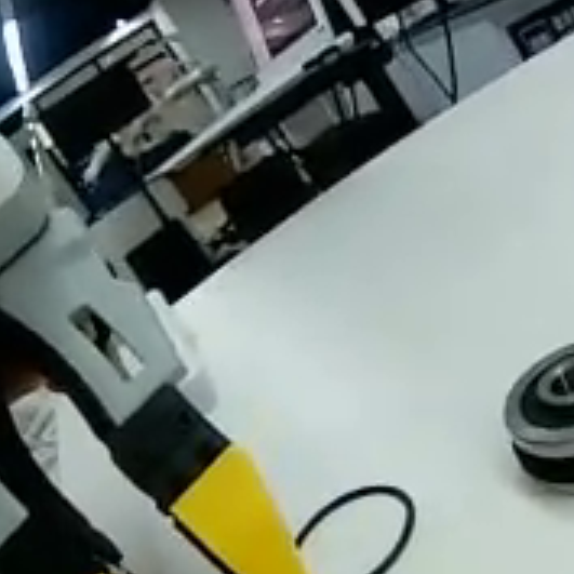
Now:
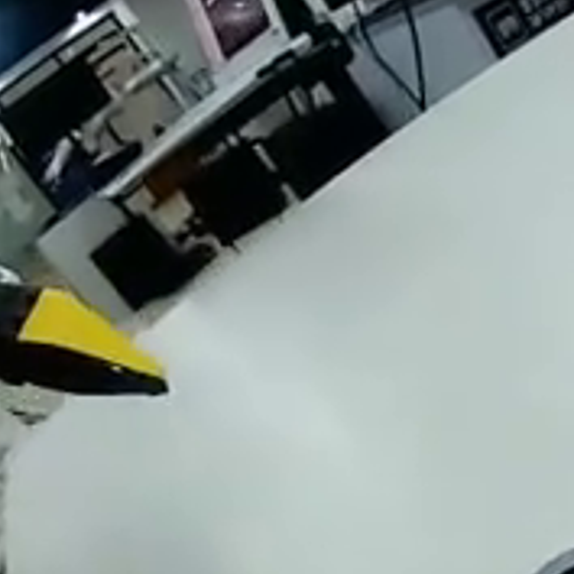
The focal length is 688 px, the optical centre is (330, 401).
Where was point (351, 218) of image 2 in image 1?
[386, 187]
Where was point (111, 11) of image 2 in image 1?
[151, 19]
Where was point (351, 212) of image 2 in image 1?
[386, 182]
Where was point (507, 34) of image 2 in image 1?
[538, 46]
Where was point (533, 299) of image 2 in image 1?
[539, 225]
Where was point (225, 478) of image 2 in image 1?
[272, 374]
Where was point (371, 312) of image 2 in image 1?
[402, 248]
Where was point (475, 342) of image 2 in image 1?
[489, 256]
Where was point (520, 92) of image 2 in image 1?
[541, 83]
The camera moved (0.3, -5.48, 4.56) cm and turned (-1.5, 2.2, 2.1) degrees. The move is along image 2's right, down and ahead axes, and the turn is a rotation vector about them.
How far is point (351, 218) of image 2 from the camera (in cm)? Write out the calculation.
Same point in image 1: (386, 187)
Lens distortion: too large to triangulate
Estimated depth ≈ 47.6 cm
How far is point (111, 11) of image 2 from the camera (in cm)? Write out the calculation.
Same point in image 1: (151, 19)
Lens distortion: too large to triangulate
Estimated depth ≈ 429.7 cm
